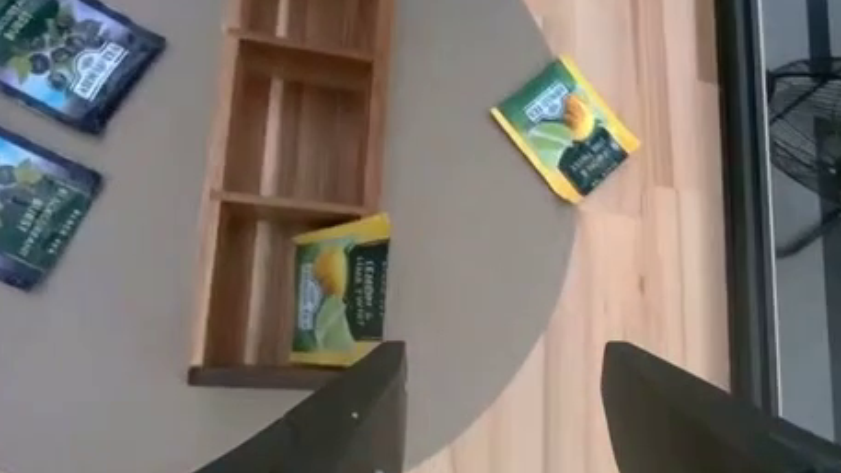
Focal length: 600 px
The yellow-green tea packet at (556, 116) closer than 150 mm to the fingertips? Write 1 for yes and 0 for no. 0
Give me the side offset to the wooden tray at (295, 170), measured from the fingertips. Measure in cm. Left by 9.7 cm.
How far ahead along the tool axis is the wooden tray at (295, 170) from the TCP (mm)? About 216 mm.
